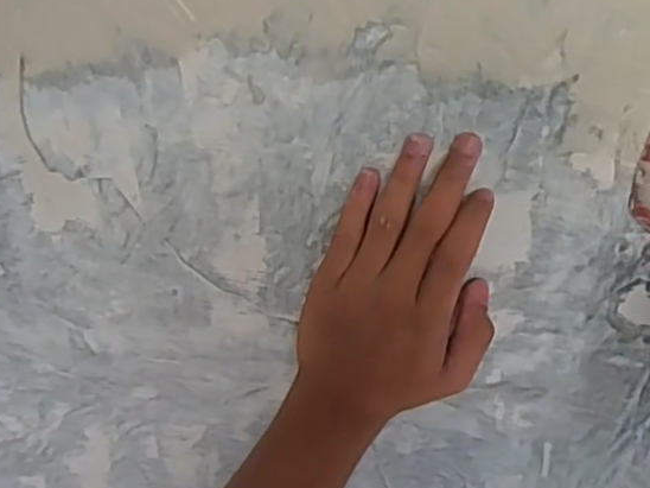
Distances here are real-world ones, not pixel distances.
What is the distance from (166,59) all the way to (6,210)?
135mm

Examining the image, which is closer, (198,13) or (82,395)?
(198,13)

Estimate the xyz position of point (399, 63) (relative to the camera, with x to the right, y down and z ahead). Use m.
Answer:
(0.036, -0.088, 0.355)

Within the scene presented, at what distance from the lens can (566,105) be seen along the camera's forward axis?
1.166 feet

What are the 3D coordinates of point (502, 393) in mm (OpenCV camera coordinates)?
(106, 89, 431)

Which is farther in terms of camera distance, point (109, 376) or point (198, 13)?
point (109, 376)

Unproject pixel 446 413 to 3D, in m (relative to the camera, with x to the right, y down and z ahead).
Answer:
(0.075, 0.104, 0.444)

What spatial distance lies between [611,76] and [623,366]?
0.166m

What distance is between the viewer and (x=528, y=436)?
1.451ft

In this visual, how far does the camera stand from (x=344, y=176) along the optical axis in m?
0.385

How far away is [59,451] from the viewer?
0.498 m

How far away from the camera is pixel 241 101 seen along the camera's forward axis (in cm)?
37.4

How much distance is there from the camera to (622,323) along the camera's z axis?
402mm

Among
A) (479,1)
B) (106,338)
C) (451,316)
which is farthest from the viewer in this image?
(106,338)

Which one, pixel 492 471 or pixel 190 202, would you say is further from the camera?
pixel 492 471

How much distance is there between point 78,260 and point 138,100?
0.108 meters

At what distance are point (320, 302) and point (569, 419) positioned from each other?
170 millimetres

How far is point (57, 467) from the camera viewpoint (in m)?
0.505

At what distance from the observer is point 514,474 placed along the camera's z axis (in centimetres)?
45.6

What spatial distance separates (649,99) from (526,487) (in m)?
0.251

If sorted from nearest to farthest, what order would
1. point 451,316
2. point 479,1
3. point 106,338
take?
point 479,1 → point 451,316 → point 106,338

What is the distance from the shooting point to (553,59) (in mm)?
347

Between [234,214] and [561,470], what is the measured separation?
0.257 metres
